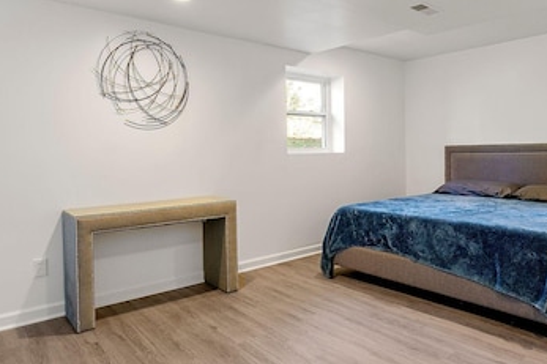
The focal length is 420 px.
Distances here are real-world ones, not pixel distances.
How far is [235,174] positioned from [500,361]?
2709 mm

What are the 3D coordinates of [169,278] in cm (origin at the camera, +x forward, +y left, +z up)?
(383, 90, -84)

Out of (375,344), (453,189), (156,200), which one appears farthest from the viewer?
(453,189)

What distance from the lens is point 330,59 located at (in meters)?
4.81

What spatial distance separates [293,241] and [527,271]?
250 centimetres

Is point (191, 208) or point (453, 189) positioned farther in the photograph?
point (453, 189)

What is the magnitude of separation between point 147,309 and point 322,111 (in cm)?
297

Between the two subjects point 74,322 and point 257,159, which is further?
point 257,159

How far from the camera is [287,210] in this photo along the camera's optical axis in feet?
15.1

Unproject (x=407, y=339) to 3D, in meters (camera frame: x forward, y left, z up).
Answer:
(2.66, -0.87, -1.00)

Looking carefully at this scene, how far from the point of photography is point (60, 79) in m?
3.23

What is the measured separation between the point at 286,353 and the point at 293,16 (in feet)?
8.29

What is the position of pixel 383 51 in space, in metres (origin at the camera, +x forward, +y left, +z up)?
(5.08, -1.41, 1.66)

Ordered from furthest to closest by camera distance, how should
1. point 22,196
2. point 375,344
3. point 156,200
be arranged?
point 156,200, point 22,196, point 375,344

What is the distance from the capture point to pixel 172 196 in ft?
12.5

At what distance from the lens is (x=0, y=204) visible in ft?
10.1

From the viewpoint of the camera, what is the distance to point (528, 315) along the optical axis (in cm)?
260

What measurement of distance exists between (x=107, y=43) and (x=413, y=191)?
4.26 meters

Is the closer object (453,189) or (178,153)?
(178,153)

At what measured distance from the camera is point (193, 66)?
3846 mm

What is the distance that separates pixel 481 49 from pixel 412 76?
1.01m

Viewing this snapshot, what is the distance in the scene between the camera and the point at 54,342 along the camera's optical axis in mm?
2861

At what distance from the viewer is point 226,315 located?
319 centimetres
